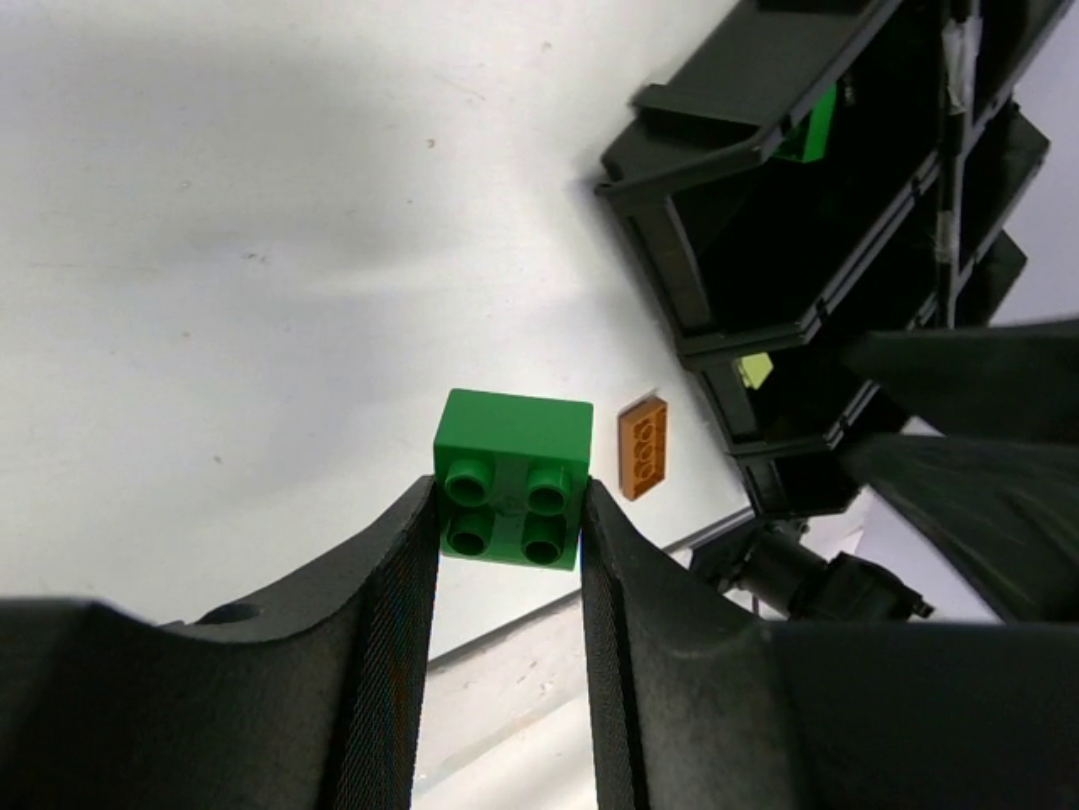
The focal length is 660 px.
Set the gripper width for the green brick: how wide is it? Write numbers in words. three centimetres
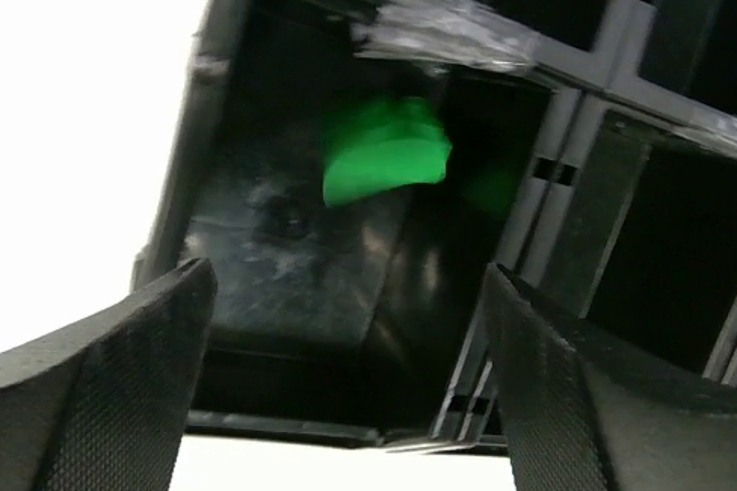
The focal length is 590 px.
Set the gripper width for the green lego: how wide is it? Write numbers in words. five centimetres
